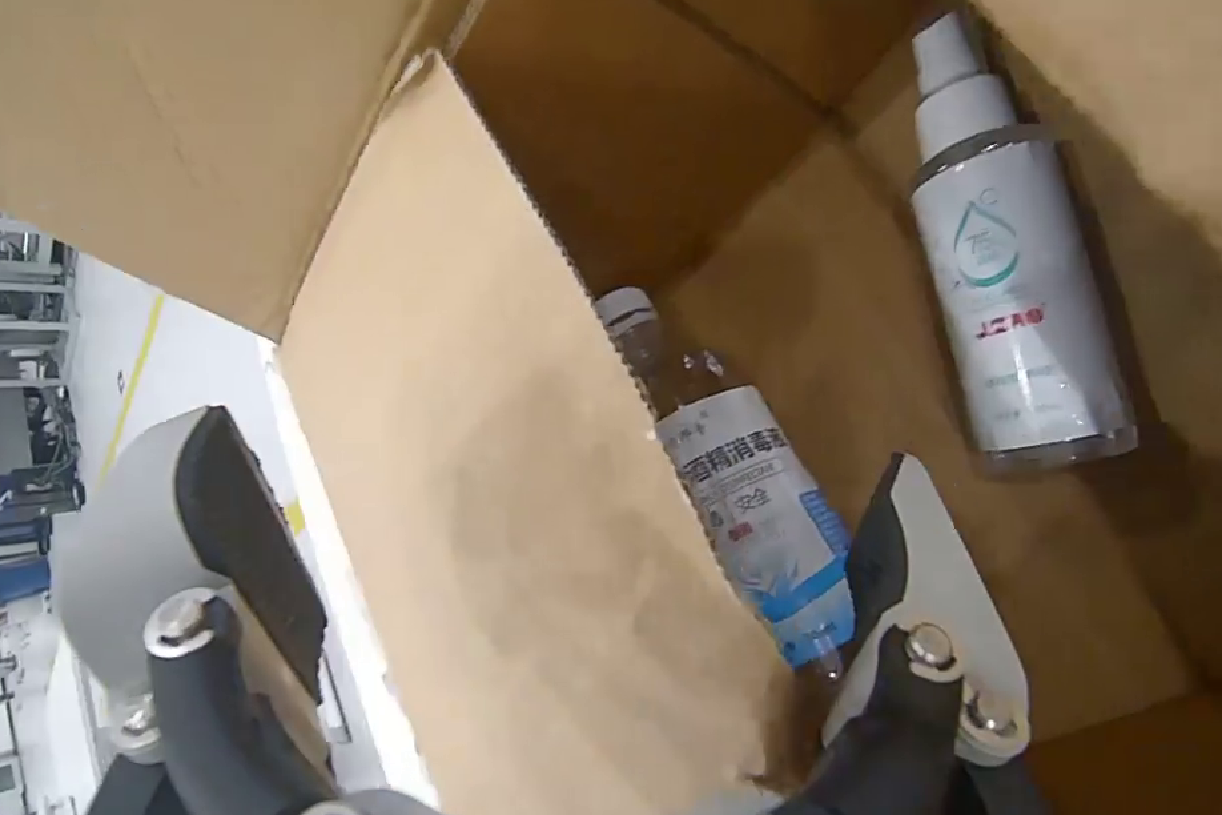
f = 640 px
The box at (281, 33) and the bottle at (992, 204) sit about 8 inches from each other.
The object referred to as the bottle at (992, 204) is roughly 5 inches long.
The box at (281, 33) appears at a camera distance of 6 inches.
